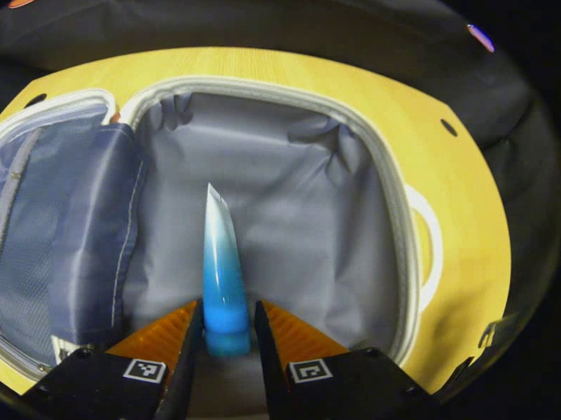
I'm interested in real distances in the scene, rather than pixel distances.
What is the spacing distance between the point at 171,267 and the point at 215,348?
0.248 ft

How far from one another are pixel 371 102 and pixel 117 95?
15.67 inches

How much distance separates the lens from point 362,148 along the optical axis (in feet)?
0.611

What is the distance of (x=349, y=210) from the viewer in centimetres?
19.7

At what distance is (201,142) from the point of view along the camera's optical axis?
19.2 centimetres

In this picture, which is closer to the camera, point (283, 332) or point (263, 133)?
point (283, 332)

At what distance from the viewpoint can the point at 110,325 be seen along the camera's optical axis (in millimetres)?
90

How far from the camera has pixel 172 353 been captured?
7.4cm

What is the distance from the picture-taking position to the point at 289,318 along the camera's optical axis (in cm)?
12.1

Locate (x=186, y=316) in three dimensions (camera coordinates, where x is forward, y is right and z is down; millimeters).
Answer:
(113, -53, 74)

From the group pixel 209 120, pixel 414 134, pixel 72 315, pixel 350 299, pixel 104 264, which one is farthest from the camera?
pixel 414 134

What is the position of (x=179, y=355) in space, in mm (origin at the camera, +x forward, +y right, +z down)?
(72, -40, 75)

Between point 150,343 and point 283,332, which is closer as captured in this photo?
point 150,343

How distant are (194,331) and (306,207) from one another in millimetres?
144

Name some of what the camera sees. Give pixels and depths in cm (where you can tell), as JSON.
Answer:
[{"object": "bench", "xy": [462, 187]}, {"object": "blue tube", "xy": [221, 272], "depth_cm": 12.9}, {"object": "open suitcase", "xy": [278, 166], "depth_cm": 20.7}]

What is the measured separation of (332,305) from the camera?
17.0 centimetres

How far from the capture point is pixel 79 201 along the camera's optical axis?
90mm

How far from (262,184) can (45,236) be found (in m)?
0.189
